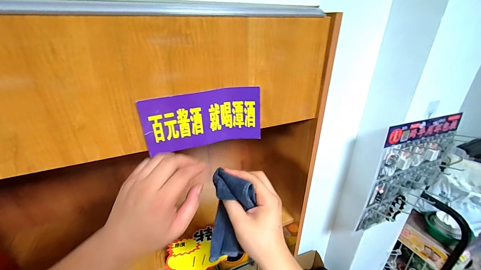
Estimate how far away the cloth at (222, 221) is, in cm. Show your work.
Opposite edges: (219, 167), (216, 261)
Real span ~ 14.8 cm
Apparent span = sqrt((219 - 216)**2 + (261 - 167)**2) = 94 px
Focal length ~ 220 px
Depth = focal length * real span / apparent span = 220 * 14.8 / 94 = 34.6 cm
